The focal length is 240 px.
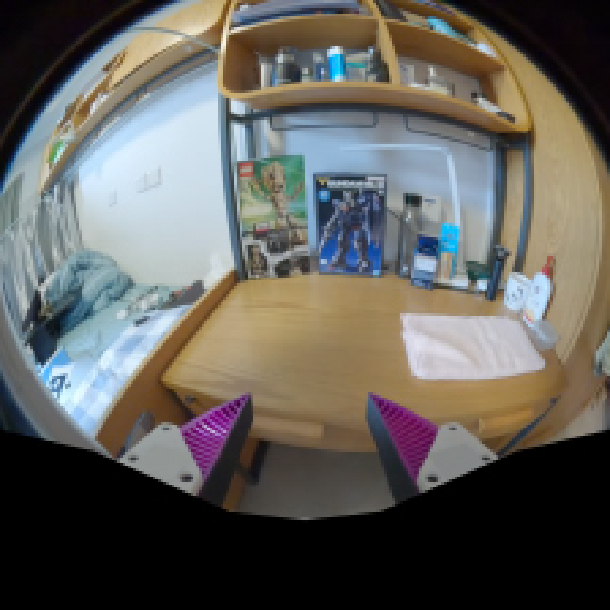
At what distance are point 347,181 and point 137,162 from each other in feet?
3.37

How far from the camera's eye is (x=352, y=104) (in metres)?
0.47

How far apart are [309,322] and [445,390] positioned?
0.32 m

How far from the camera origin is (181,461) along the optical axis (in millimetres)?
67

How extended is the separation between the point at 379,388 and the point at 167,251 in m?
1.10

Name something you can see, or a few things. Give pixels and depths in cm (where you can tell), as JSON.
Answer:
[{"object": "folded pale towel", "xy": [472, 344], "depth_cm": 40.3}, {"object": "wooden tabletop", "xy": [314, 368], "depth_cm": 40.5}, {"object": "bed", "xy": [96, 314]}]

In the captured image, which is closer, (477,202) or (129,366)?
(129,366)

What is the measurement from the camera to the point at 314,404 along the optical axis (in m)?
0.34

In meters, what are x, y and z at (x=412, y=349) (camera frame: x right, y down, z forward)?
(0.205, 0.087, 0.419)

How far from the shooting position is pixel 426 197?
63.6cm

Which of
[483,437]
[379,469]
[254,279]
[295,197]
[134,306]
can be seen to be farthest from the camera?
[134,306]

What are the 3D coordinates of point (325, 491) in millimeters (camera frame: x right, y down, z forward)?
(84, 791, 767)

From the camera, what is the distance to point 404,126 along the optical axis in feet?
1.85

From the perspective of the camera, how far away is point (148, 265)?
107.6cm

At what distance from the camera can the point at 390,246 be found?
2.594ft

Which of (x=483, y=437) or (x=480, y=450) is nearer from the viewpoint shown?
(x=480, y=450)

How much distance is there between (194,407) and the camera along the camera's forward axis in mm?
406

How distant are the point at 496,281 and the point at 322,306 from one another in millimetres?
516
